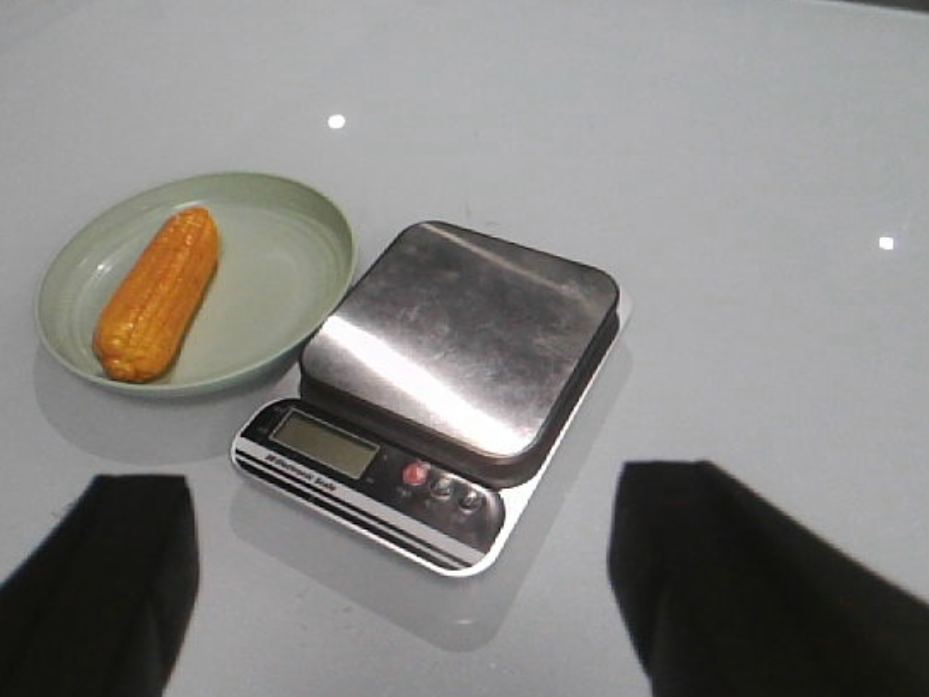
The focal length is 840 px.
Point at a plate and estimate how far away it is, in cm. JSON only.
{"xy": [284, 272], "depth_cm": 53.7}
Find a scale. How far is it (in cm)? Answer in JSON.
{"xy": [448, 374], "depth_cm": 42.1}
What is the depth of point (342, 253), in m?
0.529
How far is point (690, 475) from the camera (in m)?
0.105
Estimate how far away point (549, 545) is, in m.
0.389
